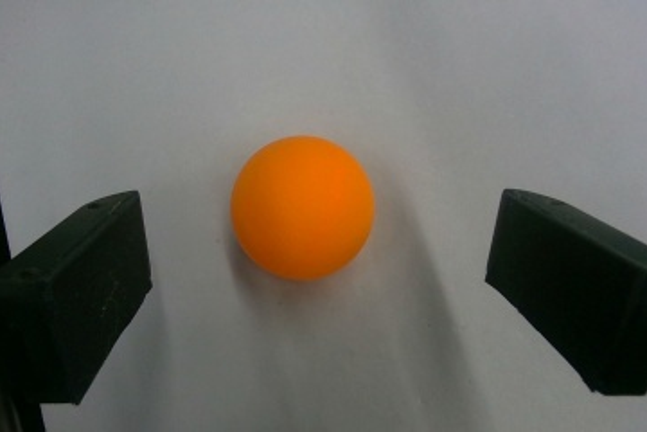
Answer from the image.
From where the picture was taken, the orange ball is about 0.098 m away.
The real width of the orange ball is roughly 0.038 m.
